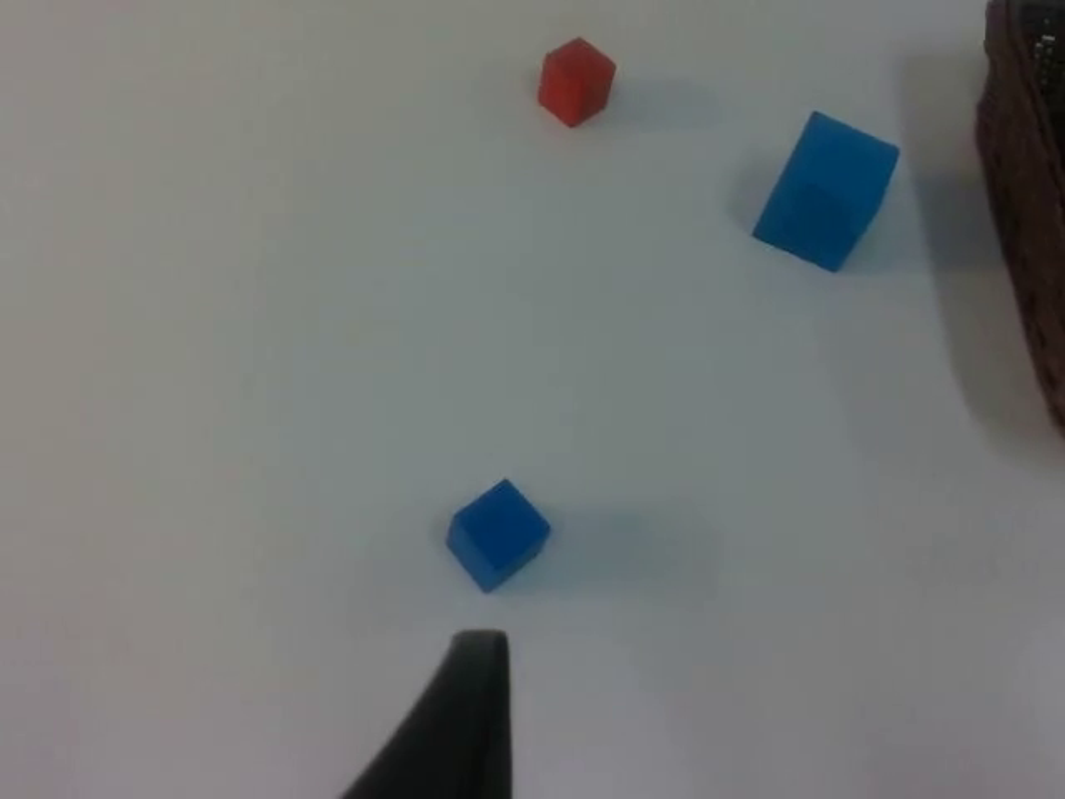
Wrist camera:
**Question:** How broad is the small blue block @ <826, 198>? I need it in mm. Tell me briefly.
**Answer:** The small blue block @ <826, 198>: about 47 millimeters.

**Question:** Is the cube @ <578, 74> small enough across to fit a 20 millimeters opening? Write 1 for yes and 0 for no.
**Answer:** 0

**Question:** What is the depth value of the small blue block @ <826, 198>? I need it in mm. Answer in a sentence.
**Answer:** The small blue block @ <826, 198> sits about 499 millimeters away.

